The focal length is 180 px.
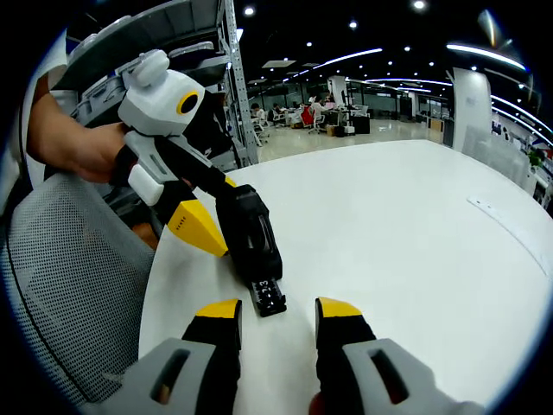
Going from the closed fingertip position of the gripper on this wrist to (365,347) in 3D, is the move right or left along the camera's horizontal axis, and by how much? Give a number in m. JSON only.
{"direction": "right", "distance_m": 0.030}

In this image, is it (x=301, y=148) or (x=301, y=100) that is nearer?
(x=301, y=148)

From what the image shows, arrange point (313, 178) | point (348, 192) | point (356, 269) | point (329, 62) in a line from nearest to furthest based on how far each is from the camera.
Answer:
point (356, 269), point (348, 192), point (313, 178), point (329, 62)

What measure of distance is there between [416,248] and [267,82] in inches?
261.06

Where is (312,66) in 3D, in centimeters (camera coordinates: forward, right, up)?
(448.3, 105.5, 483.9)

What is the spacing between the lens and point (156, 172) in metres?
0.11

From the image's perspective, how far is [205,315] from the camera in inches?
3.15

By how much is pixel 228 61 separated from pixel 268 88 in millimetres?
5658

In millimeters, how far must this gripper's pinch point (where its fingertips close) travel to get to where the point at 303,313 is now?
37

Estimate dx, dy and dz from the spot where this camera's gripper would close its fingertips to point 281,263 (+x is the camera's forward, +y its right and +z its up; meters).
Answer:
(0.046, -0.003, 0.014)

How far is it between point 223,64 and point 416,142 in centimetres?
102.7

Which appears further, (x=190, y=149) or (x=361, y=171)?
(x=361, y=171)

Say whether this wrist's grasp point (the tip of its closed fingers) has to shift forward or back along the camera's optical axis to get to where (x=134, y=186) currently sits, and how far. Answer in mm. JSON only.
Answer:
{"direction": "back", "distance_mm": 21}

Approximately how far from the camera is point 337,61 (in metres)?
4.13

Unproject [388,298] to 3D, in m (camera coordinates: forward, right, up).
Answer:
(0.137, 0.102, -0.080)

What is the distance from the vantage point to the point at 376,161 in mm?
439

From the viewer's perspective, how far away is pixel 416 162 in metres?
0.41

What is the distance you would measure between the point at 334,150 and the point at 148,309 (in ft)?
2.03

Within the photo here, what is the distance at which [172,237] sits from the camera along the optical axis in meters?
0.27

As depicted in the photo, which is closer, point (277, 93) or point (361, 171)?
point (361, 171)

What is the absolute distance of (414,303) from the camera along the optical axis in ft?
0.40

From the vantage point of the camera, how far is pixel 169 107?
0.12 metres

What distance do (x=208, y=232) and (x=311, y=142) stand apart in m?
3.94

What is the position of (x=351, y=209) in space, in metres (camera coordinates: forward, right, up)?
(0.267, 0.109, 0.006)

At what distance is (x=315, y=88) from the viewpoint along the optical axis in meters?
5.01

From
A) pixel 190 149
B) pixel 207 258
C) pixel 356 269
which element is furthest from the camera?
pixel 207 258

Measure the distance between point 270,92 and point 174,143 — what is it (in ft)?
21.01
